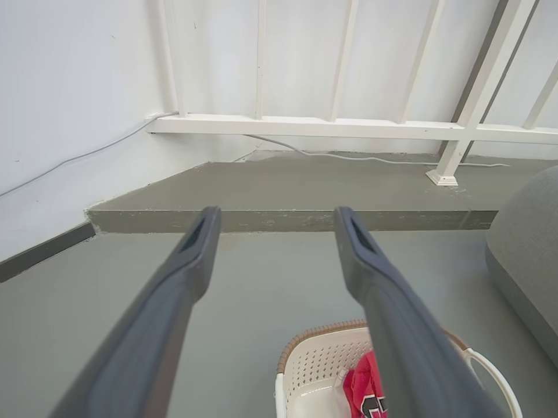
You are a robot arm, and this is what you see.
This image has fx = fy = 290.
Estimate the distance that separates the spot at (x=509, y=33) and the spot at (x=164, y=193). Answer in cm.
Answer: 95.0
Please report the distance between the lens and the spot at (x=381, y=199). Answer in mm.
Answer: 821
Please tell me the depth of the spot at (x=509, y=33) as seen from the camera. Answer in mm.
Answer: 656
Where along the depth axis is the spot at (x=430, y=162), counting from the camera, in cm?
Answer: 102.4
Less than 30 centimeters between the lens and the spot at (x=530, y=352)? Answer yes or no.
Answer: No.
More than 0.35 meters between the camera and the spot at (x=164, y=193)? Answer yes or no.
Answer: Yes.
